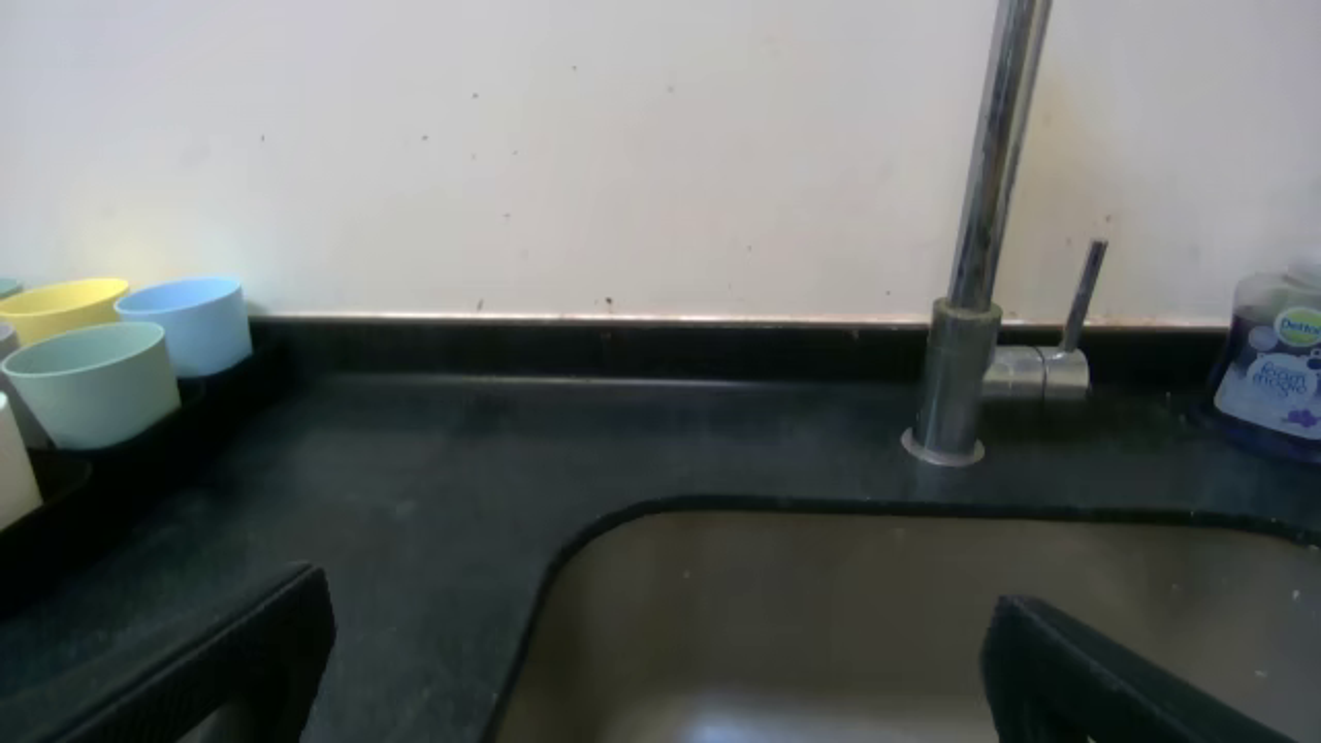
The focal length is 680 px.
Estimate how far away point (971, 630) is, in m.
0.312
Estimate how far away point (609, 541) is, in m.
0.352
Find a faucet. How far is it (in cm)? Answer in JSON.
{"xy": [975, 370], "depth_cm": 37.1}
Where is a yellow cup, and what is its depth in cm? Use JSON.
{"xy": [71, 306], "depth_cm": 49.2}
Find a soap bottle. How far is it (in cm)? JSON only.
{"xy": [1264, 401], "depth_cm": 38.1}
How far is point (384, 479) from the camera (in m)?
0.410
